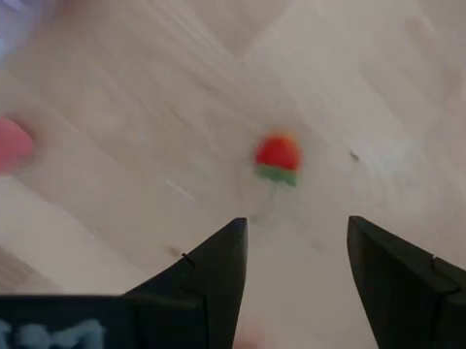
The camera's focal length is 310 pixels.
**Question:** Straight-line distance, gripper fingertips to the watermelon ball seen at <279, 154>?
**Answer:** 8.6 cm

